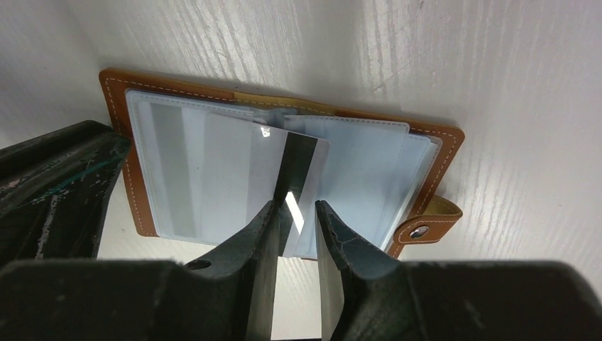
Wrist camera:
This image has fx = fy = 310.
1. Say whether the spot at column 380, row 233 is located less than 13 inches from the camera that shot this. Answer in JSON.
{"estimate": true}
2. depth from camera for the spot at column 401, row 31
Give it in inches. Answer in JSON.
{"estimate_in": 4.6}
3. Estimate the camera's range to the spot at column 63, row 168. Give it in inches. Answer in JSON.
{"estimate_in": 4.8}
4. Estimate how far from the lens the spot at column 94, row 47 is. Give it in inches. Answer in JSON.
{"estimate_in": 4.9}
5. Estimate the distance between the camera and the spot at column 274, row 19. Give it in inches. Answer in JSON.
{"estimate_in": 4.6}
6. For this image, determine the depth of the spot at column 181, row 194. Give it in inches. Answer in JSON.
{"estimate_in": 6.7}
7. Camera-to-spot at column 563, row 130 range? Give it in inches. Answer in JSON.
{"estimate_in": 5.4}
